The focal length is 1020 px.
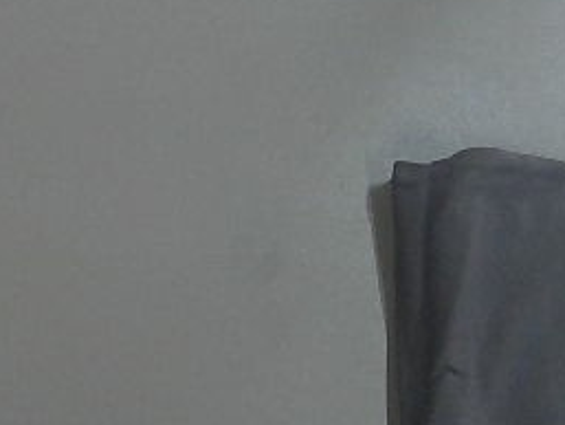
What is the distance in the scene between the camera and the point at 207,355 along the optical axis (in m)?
0.352

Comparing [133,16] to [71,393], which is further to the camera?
[133,16]

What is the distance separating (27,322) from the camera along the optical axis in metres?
0.340

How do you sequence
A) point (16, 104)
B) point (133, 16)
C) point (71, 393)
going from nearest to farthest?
point (71, 393) < point (16, 104) < point (133, 16)

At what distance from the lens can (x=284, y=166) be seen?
1.262ft

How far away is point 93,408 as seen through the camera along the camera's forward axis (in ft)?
1.101

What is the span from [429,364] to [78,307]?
4.93 inches

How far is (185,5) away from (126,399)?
15.5 cm

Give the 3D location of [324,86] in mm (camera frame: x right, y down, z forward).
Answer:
(16, -48, 400)

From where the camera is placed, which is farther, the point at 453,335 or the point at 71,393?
the point at 453,335

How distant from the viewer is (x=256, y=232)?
1.223 feet

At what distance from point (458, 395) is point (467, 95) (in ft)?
0.396

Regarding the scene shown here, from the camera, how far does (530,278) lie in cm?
39.0

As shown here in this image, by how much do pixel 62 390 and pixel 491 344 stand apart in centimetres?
15.3

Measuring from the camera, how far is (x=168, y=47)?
1.276 ft

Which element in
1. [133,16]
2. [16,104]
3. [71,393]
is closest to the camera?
[71,393]

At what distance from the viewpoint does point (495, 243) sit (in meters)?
0.391

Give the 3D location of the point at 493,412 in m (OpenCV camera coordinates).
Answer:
(0.073, 0.070, 0.368)

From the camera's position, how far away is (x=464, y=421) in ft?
1.192

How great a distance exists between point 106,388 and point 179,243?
58 mm

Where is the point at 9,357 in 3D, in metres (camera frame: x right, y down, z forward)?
(-0.091, 0.049, 0.334)

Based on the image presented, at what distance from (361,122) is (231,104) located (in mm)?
51
